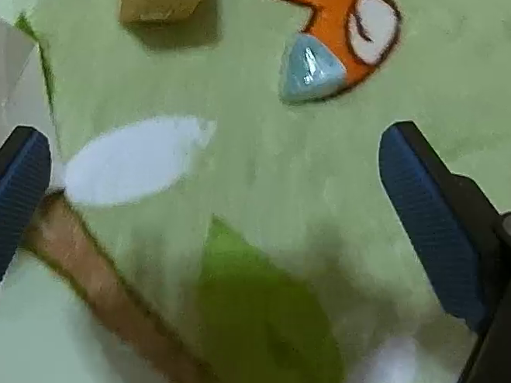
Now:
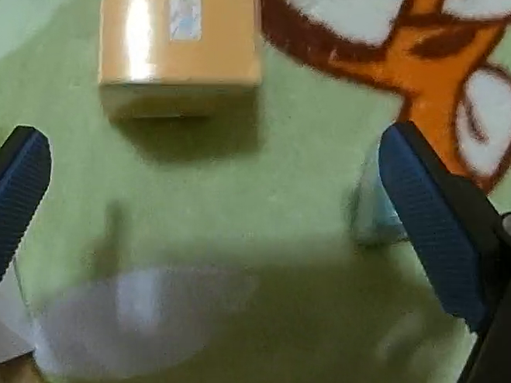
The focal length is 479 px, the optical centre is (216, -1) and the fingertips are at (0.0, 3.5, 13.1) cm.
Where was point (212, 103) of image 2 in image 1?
[189, 3]
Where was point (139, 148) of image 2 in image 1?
[141, 40]
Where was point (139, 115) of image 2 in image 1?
[142, 17]
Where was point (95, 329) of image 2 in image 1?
[108, 166]
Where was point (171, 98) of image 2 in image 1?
out of view
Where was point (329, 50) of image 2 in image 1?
out of view
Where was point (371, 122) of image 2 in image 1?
[289, 23]
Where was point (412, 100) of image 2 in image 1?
[318, 11]
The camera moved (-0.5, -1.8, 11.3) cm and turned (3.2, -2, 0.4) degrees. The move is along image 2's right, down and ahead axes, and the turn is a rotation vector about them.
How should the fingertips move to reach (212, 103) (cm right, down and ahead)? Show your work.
Same point in image 1: (189, 3)
Lens distortion: small
With the camera's turn undone = (189, 3) rotated by (-3.2, 2, -0.4) degrees = (206, 30)
Disparity in y = 30 - 103 = -73 px
Pixels from centre = 30 - (-1) = 31 px
Depth = (focal length * move down - pixels from centre * move ahead) / disparity = (479 * (-1.8) - 31 * 11.3) / (-73) = (-862.2 - 350.3) / (-73) = -1212.5 / (-73) = 16.6 cm
Right of the camera = (x - centre x) * depth / focal length = (212 - 216) * 16.6 / 479 = -0.1 cm
Down from the camera = (y - centre y) * depth / focal length = (103 - (-1)) * 16.6 / 479 = 3.6 cm
From the fingertips = (right, down, depth) - fingertips = (-0.1, 3.6, 16.6) - (0.0, 3.5, 13.1) = (-0.1, 0.1, 3.5) cm
If I closed now, would that point be between the fingertips? no
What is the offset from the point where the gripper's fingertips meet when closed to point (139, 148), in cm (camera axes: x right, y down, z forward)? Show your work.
Same point in image 1: (141, 40)
Lens distortion: too large to triangulate
Depth by eye ~ 18.9 cm
Right of the camera ~ -3.2 cm
Down from the camera ~ 6.1 cm
From the fingertips = (right, down, depth) - fingertips = (-3.2, 6.1, 18.9) - (0.0, 3.5, 13.1) = (-3.2, 2.6, 5.8) cm
If I closed now, would that point be between the fingertips? no
